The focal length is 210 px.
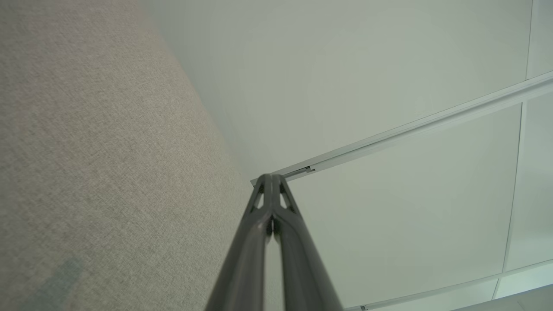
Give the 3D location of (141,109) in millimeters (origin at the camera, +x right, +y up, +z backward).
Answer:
(-153, 64, -241)

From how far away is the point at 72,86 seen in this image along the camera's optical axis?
0.172 metres

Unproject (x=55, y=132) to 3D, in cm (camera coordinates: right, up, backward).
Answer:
(-16.0, 2.4, -14.8)

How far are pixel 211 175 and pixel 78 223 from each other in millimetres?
194

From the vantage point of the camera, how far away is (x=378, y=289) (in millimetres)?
1201

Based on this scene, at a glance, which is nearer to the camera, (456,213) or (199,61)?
(199,61)

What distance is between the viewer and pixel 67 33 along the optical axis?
0.184 meters

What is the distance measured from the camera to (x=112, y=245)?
0.159 meters

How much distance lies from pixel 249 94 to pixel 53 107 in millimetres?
588

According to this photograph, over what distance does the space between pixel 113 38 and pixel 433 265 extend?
4.967 feet

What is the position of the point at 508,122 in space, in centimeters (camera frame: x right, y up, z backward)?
(85.7, 15.6, -73.6)

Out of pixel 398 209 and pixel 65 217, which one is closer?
pixel 65 217

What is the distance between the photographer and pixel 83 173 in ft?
0.515

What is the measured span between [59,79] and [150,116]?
0.091 meters

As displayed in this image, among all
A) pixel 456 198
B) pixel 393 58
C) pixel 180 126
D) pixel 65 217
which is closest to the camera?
pixel 65 217

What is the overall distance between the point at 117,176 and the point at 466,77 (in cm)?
95.0

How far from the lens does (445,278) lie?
3.774 ft

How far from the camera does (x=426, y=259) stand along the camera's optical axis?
1.080 meters

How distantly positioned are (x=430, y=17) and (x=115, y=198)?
0.849m

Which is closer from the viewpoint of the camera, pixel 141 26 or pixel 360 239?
pixel 141 26

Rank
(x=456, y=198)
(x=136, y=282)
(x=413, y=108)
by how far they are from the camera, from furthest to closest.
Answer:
(x=456, y=198) → (x=413, y=108) → (x=136, y=282)

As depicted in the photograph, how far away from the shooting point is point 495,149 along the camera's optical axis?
2.577 ft

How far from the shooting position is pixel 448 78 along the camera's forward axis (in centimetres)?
66.9
